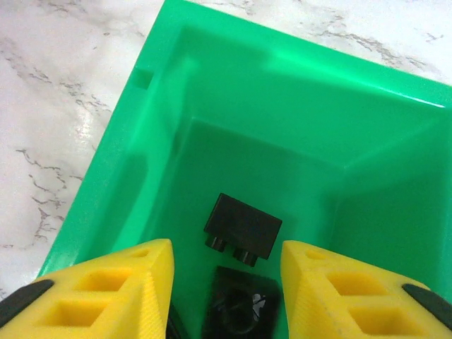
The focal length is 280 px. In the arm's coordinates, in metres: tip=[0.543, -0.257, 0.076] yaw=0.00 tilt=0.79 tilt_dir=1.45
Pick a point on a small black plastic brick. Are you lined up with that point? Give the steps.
Small black plastic brick: at (243, 229)
Where the gripper would land if lowered straight down: (219, 251)
Offset right in the picture ≈ 0.010 m
Offset up in the picture ≈ 0.010 m
Picture right, in the arm's axes = (cos(yaw), sin(yaw)) = (cos(0.00), sin(0.00)) = (1.000, 0.000)
Picture up, in the arm's axes = (-sin(yaw), cos(yaw)) = (0.000, 1.000)
Move = offset right * picture right + offset up * picture up = 0.010 * (1.000, 0.000) + 0.010 * (0.000, 1.000) = (0.010, 0.010) m
Target = tip + move = (0.543, -0.257) + (0.010, 0.010) = (0.553, -0.247) m
Length of the move = sqrt(0.010^2 + 0.010^2) = 0.014 m
Lined up (within 0.02 m)? 0.014 < 0.02, so yes
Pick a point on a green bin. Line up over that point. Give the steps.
Green bin: at (127, 163)
Where the gripper would land if lowered straight down: (219, 251)
Offset right in the picture ≈ -0.033 m
Offset up in the picture ≈ 0.027 m
Picture right, in the arm's axes = (cos(yaw), sin(yaw)) = (cos(0.00), sin(0.00)) = (1.000, 0.000)
Picture up, in the arm's axes = (-sin(yaw), cos(yaw)) = (0.000, 1.000)
Move = offset right * picture right + offset up * picture up = -0.033 * (1.000, 0.000) + 0.027 * (0.000, 1.000) = (-0.033, 0.027) m
Target = tip + move = (0.543, -0.257) + (-0.033, 0.027) = (0.510, -0.230) m
Length of the move = sqrt((-0.033)^2 + 0.027^2) = 0.043 m
Lined up to begin with (within 0.02 m)? 0.043 >= 0.02, so no
